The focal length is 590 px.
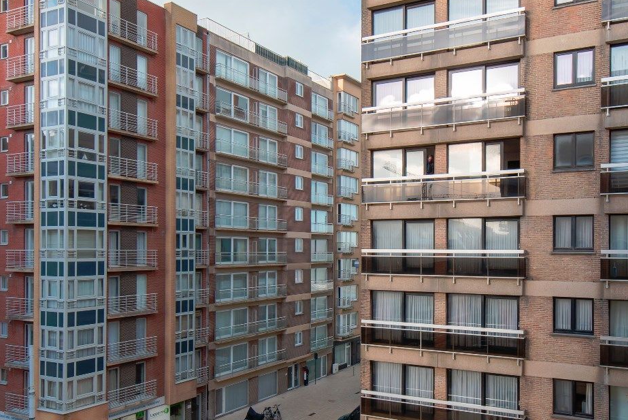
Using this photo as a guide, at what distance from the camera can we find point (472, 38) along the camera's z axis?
816 inches

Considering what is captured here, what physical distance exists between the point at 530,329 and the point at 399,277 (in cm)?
458

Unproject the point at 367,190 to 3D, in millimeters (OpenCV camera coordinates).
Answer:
(1981, -733, 22348)

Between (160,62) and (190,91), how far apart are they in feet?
9.09

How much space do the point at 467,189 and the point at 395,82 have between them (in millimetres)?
4946

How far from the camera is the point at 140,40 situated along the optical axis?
112 ft

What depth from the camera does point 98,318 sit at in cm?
3095

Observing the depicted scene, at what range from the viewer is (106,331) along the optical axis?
31.6 meters

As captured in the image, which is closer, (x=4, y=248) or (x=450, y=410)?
(x=450, y=410)

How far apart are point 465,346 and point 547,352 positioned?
2.51 m

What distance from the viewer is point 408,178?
857 inches

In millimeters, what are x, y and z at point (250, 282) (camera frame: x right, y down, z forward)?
(-4716, 5328, 43333)

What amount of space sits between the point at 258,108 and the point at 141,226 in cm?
1480

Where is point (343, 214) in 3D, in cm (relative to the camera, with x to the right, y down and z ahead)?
(268, 35, 5627)

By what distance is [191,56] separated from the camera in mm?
37344

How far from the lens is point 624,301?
18.8 meters

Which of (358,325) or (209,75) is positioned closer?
(209,75)

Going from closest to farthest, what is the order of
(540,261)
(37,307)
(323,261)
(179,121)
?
(540,261), (37,307), (179,121), (323,261)

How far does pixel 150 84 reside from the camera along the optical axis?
114 ft

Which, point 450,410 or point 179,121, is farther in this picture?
point 179,121

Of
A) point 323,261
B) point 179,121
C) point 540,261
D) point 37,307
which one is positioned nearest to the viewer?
point 540,261

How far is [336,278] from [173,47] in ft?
90.0

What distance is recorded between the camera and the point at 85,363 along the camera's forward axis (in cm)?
3014
